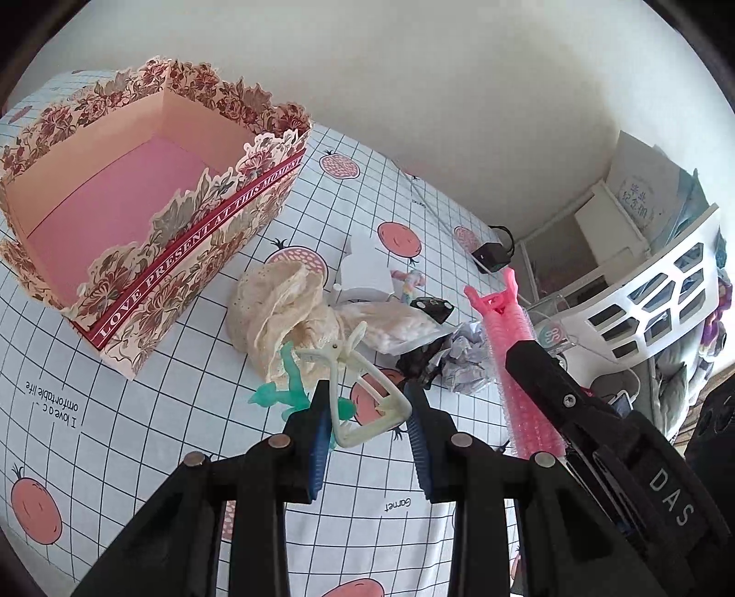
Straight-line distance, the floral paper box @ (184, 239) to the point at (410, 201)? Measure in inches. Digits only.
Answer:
14.4
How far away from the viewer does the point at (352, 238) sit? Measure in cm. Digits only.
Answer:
30.1
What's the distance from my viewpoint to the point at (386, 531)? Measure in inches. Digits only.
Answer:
7.7
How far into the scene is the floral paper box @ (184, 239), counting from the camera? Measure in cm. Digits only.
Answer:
13.1
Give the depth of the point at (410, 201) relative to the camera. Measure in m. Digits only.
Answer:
0.421
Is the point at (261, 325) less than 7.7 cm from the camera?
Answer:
no
